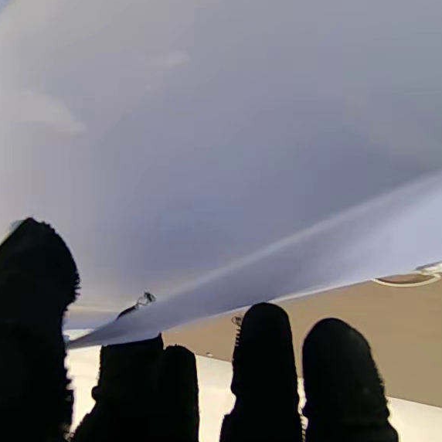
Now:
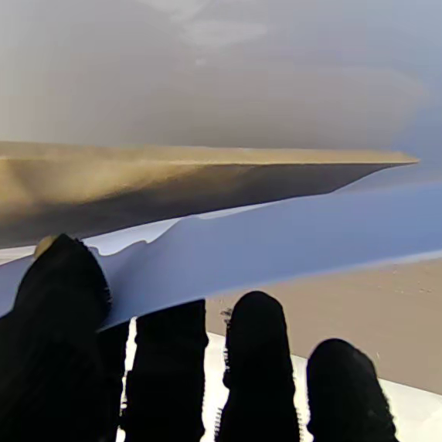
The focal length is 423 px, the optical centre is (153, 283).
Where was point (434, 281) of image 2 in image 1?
[350, 301]
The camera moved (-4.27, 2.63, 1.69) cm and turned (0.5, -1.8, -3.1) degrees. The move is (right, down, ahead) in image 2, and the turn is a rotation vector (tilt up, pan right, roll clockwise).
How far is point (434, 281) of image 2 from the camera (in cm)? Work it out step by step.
In image 1: (350, 301)
Lens distortion: small
With the camera's turn undone = (350, 301) rotated by (-0.5, 1.8, 3.1) degrees = (365, 316)
Parallax in x = 365 − 434 = -69 px
Pixels from centre = 365 − 153 = 212 px
Depth = (focal length × move right − pixels from centre × move ahead) ÷ parallax = (423 × (-4.27) − 212 × 1.69) ÷ (-69) = (-1806.21 − 358.28) ÷ (-69) = -2164.49 ÷ (-69) = 31.4 cm
